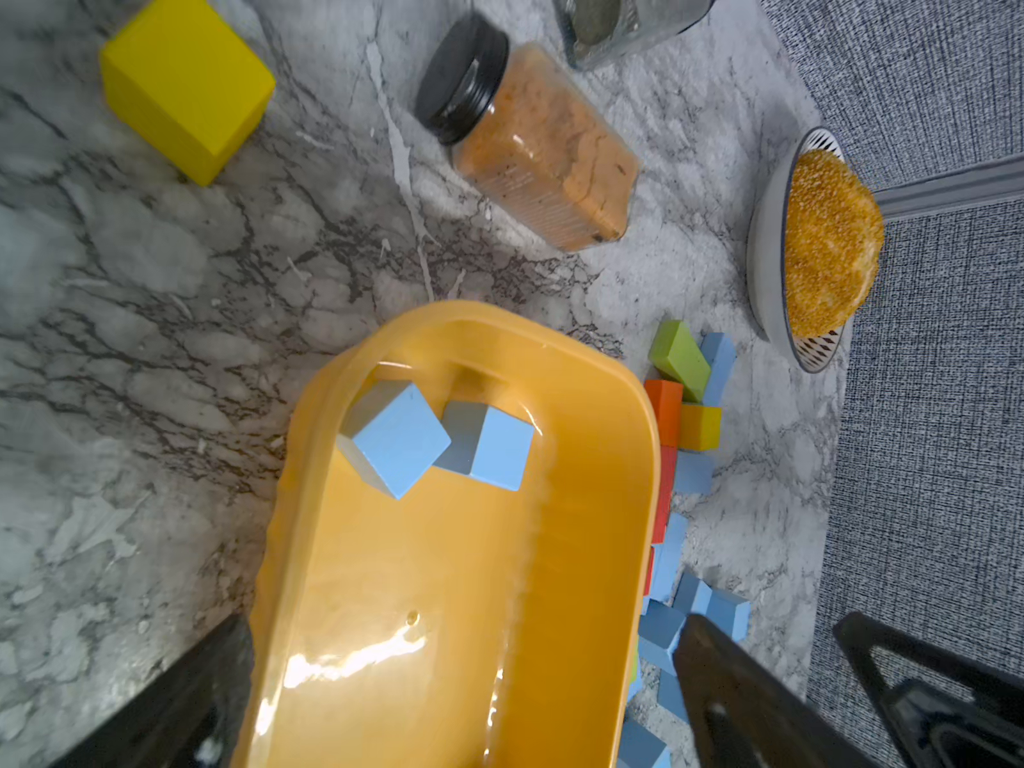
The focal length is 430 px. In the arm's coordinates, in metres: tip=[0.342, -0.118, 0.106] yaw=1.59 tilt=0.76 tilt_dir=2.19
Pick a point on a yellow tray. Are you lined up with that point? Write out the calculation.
Yellow tray: pixel (445, 614)
Going straight down, the gripper lands at: (317, 520)
Gap right in the image ≈ 0.060 m
Gap up in the image ≈ -0.056 m
Image right, in the arm's axes = (cos(yaw), sin(yaw)) = (cos(1.59), sin(1.59)) = (-0.019, 1.000)
Image up, in the arm's axes = (-sin(yaw), cos(yaw)) = (-1.000, -0.019)
Move = gap right · image right + gap up · image up = 0.060 · (-0.019, 1.000) + (-0.056) · (-1.000, -0.019) = (0.055, 0.061) m
Goal = tip + move = (0.342, -0.118) + (0.055, 0.061) = (0.397, -0.057) m
Length of the move = √(0.055² + 0.061²) = 0.082 m
Lined up (within 0.02 m)? 0.082 ≥ 0.02, so no
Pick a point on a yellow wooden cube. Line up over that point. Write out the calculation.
Yellow wooden cube: pixel (697, 417)
Going straight down, the gripper lands at: (317, 520)
Gap right in the image ≈ 0.256 m
Gap up in the image ≈ 0.018 m
Image right, in the arm's axes = (cos(yaw), sin(yaw)) = (cos(1.59), sin(1.59)) = (-0.019, 1.000)
Image up, in the arm's axes = (-sin(yaw), cos(yaw)) = (-1.000, -0.019)
Move = gap right · image right + gap up · image up = 0.256 · (-0.019, 1.000) + 0.018 · (-1.000, -0.019) = (-0.023, 0.256) m
Goal = tip + move = (0.342, -0.118) + (-0.023, 0.256) = (0.319, 0.138) m
Length of the move = √((-0.023)² + 0.256²) = 0.257 m
Lined up to begin with (within 0.02 m)? 0.257 ≥ 0.02, so no
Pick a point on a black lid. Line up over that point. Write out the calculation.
Black lid: pixel (466, 65)
Going straight down, the gripper lands at: (317, 520)
Gap right in the image ≈ 0.045 m
Gap up in the image ≈ 0.153 m
Image right, in the arm's axes = (cos(yaw), sin(yaw)) = (cos(1.59), sin(1.59)) = (-0.019, 1.000)
Image up, in the arm's axes = (-sin(yaw), cos(yaw)) = (-1.000, -0.019)
Move = gap right · image right + gap up · image up = 0.045 · (-0.019, 1.000) + 0.153 · (-1.000, -0.019) = (-0.154, 0.042) m
Goal = tip + move = (0.342, -0.118) + (-0.154, 0.042) = (0.188, -0.076) m
Length of the move = √((-0.154)² + 0.042²) = 0.160 m
Lined up to begin with (within 0.02 m)? 0.160 ≥ 0.02, so no
